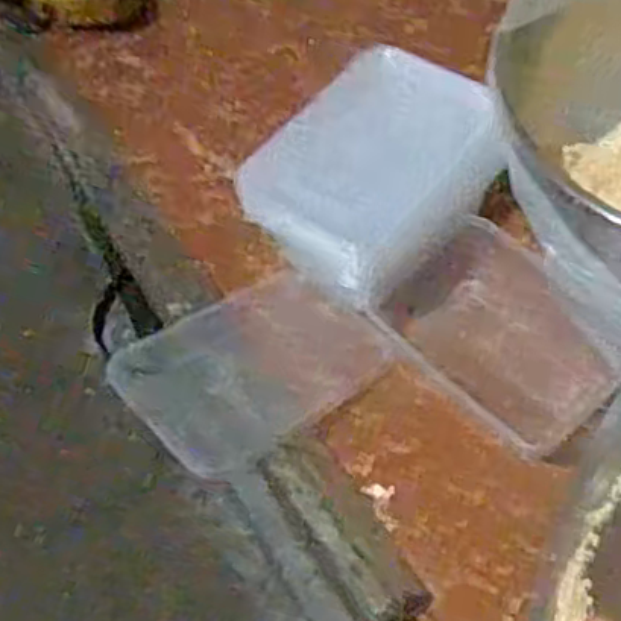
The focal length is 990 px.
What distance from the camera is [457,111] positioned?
66.0 centimetres

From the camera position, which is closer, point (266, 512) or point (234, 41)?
point (266, 512)

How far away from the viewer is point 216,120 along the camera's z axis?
0.835m

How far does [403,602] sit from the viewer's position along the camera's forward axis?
1.898ft

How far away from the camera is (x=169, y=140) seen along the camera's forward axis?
808 mm

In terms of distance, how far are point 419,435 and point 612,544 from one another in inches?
5.51

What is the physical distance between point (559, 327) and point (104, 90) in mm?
410

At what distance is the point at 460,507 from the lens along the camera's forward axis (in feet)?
2.009

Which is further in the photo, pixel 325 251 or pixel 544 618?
pixel 325 251

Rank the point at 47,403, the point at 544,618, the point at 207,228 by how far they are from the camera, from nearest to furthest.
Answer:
the point at 47,403, the point at 544,618, the point at 207,228

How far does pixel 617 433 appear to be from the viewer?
0.619m

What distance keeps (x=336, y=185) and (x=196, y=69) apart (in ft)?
0.908

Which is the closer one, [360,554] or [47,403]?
[47,403]

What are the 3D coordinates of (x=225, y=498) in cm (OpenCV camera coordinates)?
(-4.7, 10.6, 57.1)

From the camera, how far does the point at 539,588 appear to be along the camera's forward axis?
22.82 inches

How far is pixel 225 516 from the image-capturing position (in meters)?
0.565

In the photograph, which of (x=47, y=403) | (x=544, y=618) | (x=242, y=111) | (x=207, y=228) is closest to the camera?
(x=47, y=403)

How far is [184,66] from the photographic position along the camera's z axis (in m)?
0.872

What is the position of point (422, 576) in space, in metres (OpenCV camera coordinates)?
(0.067, 0.159, 0.588)

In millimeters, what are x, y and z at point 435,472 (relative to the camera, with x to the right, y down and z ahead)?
(80, 104, 627)

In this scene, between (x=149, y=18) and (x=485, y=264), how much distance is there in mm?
400

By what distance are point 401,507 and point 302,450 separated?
71mm

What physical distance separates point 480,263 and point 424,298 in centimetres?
4.7
